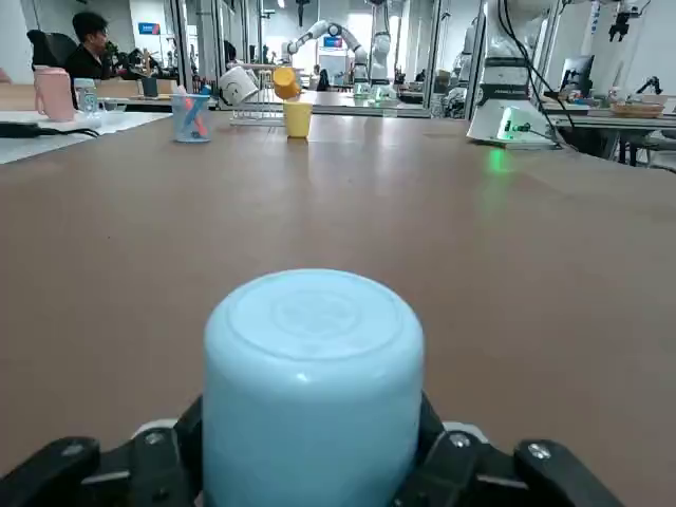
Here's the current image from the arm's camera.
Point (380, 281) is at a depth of 31.4 cm.
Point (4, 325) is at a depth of 24.1 cm.
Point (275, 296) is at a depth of 11.1 cm.
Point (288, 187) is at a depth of 56.9 cm.
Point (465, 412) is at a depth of 19.3 cm.
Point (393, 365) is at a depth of 9.4 cm.
